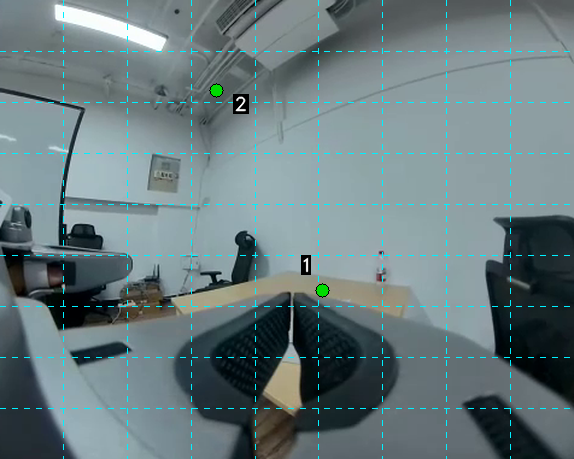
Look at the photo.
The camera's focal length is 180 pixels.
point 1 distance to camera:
113 centimetres
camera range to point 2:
224 centimetres
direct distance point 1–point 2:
306 centimetres
